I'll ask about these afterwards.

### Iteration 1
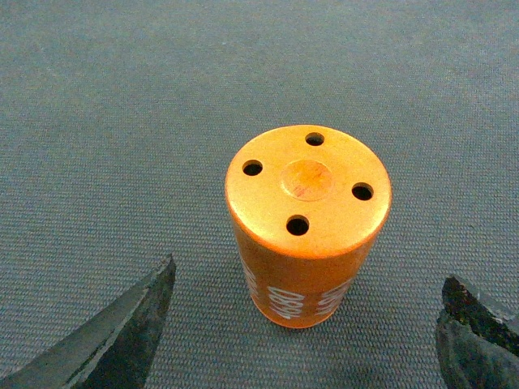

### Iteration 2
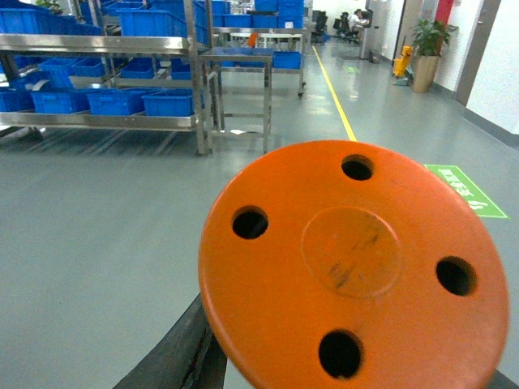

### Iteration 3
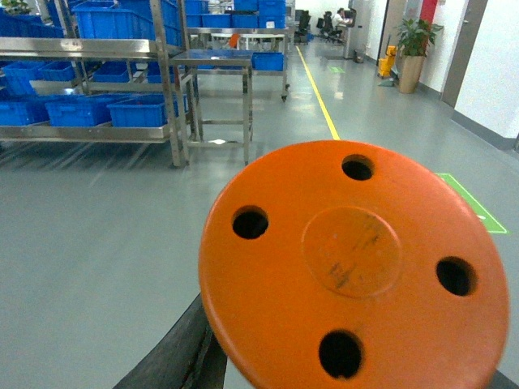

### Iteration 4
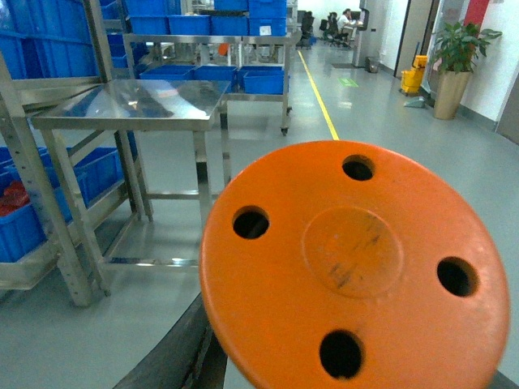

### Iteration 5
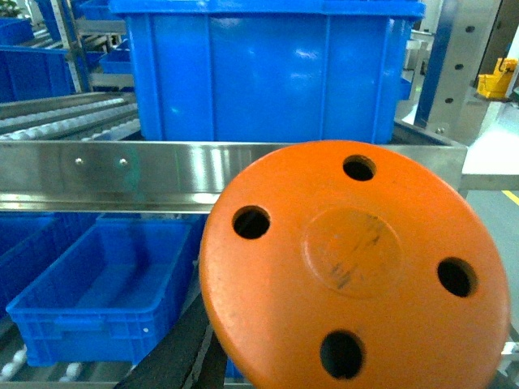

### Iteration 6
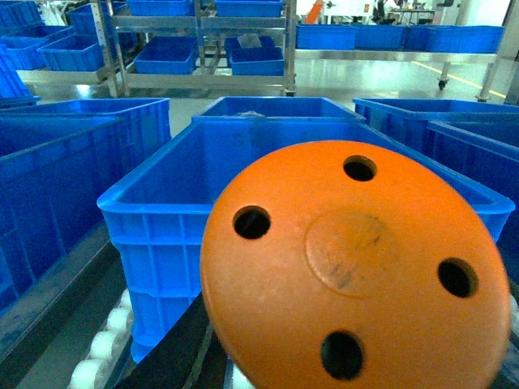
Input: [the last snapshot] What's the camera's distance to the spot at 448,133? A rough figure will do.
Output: about 56 centimetres
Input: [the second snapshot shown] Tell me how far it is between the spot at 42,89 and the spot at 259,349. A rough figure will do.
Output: about 345 centimetres
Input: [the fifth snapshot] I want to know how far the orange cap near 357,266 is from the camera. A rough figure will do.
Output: about 8 centimetres
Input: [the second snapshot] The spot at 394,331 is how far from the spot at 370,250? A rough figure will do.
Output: about 2 centimetres
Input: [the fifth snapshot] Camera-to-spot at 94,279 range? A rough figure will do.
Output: about 100 centimetres
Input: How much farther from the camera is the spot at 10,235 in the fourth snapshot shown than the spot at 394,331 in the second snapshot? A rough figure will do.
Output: 96 centimetres
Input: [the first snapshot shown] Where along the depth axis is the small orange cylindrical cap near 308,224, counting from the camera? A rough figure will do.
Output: about 8 centimetres
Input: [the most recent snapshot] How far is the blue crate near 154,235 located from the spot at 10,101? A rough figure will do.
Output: about 102 centimetres
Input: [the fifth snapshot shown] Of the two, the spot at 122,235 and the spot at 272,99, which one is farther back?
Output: the spot at 122,235
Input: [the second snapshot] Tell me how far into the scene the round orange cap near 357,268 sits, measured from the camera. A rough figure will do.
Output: about 8 centimetres
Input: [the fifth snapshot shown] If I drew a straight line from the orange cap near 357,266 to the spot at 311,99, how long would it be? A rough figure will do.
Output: about 34 centimetres
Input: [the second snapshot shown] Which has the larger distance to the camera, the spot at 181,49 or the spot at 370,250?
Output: the spot at 181,49
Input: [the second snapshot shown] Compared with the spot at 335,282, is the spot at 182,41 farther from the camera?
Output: yes
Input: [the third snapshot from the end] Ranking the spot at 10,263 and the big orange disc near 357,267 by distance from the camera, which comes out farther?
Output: the spot at 10,263
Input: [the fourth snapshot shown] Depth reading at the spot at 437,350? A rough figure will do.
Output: about 7 centimetres
